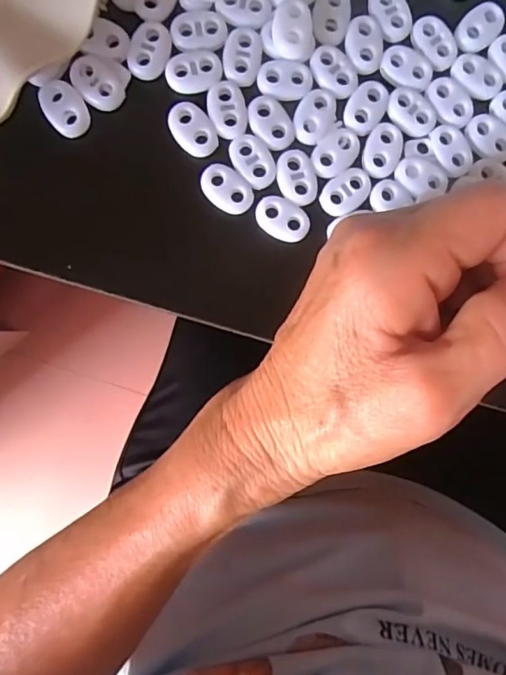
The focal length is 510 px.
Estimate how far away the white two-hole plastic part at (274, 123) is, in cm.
20.7
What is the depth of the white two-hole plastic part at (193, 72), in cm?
20.5
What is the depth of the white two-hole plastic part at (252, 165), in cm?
20.7
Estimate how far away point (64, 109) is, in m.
0.202
